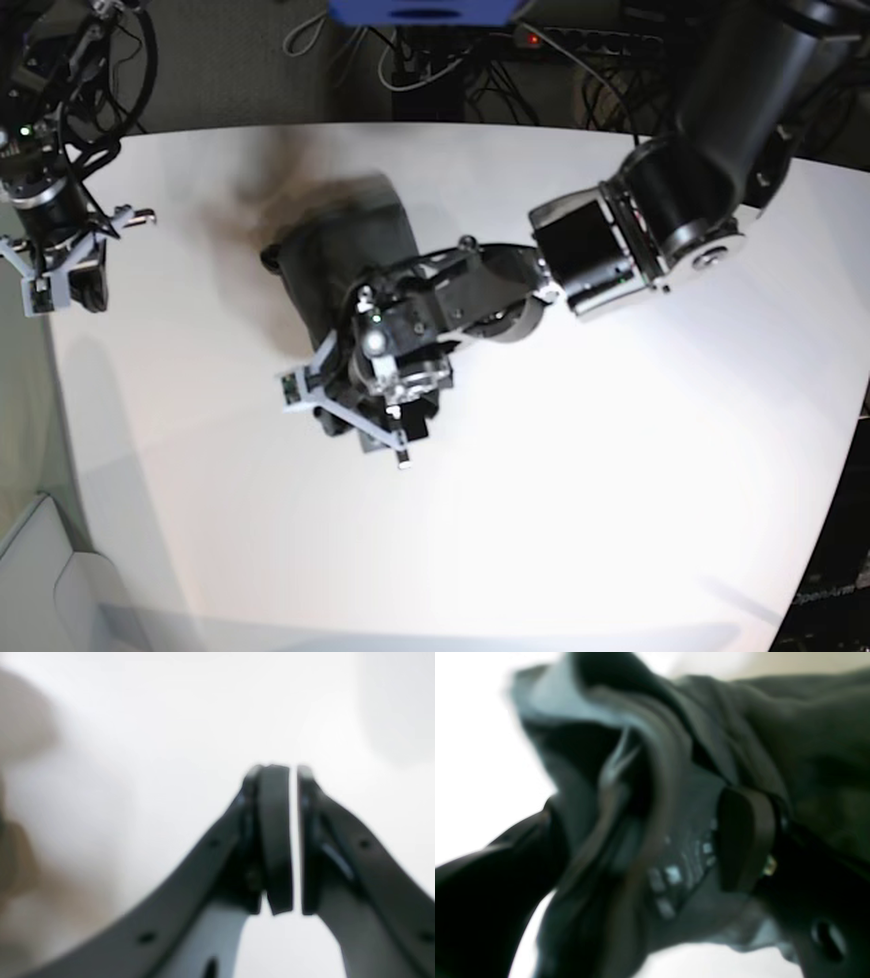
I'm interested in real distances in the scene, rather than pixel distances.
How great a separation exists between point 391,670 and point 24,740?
0.258 m

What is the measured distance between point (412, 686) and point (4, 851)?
293 mm

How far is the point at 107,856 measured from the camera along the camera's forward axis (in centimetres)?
22.3

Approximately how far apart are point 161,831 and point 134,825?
1.6cm

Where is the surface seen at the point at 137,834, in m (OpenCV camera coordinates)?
(-0.046, 0.012, 0.226)

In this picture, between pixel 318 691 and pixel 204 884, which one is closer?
pixel 204 884

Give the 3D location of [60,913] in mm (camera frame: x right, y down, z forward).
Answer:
(-83, 54, 215)

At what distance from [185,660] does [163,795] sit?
0.328 ft

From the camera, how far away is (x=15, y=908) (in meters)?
0.216

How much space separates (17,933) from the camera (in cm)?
21.3

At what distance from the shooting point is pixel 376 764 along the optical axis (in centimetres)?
23.7

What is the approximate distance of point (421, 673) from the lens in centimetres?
25.6

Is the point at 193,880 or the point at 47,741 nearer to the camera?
the point at 193,880

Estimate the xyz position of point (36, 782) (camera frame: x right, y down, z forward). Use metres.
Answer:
(-0.103, -0.019, 0.235)

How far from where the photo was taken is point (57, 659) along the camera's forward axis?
257 millimetres

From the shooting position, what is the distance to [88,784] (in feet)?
0.770

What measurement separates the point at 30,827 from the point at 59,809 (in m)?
0.018

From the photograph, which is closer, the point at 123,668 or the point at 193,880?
the point at 193,880

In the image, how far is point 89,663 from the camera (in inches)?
10.09

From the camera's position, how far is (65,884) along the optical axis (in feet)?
0.719

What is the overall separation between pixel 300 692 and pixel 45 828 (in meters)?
0.185
